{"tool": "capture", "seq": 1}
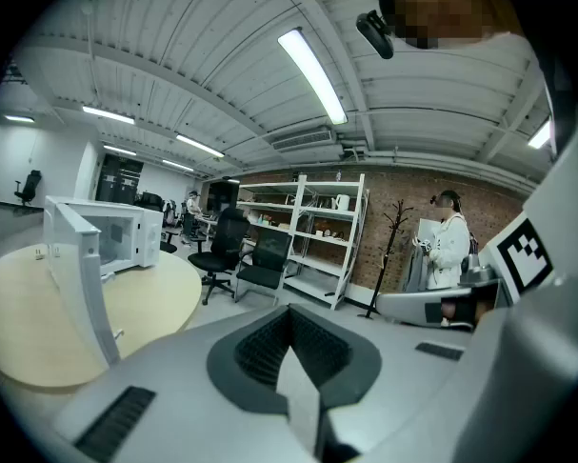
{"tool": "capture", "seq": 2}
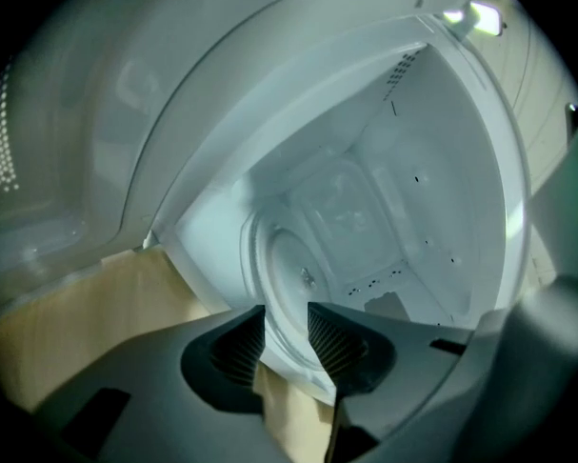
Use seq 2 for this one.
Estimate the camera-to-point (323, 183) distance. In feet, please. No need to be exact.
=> ~1 foot.
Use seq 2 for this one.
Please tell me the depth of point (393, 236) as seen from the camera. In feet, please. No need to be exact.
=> ~1 foot.
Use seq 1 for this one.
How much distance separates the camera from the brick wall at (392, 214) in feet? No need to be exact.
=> ~7 feet.
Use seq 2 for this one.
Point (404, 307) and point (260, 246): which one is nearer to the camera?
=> Point (260, 246).
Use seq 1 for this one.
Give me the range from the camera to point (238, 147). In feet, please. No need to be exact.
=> ~11 feet.
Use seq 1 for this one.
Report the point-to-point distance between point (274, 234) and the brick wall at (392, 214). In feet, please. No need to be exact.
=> ~7 feet.
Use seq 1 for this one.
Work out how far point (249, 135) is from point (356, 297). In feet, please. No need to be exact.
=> ~13 feet.
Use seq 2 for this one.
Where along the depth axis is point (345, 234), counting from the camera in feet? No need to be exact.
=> ~1 foot.
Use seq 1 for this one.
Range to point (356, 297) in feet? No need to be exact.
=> ~8 feet.
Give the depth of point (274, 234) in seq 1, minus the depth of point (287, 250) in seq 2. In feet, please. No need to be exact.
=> 6 feet.
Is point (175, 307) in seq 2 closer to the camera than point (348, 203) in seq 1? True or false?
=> True.
